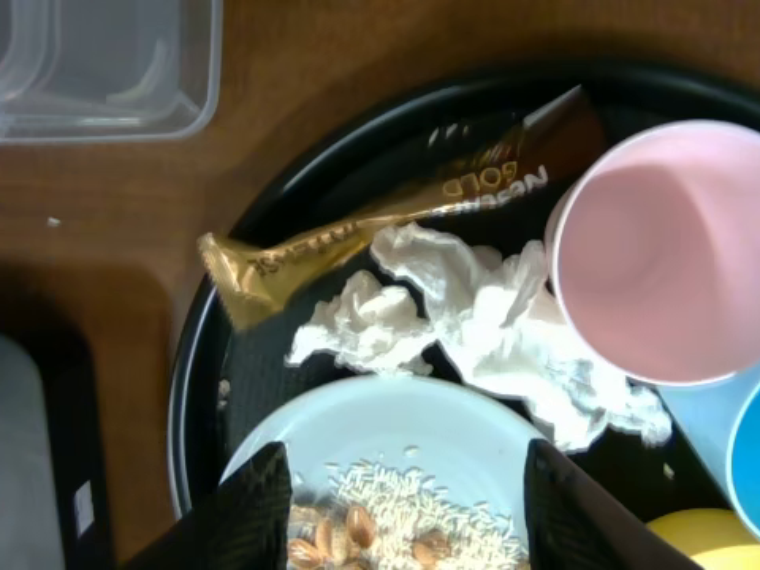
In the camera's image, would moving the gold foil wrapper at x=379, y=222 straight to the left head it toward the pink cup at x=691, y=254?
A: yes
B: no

B

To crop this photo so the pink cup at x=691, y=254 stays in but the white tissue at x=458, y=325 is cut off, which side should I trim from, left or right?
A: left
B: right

A

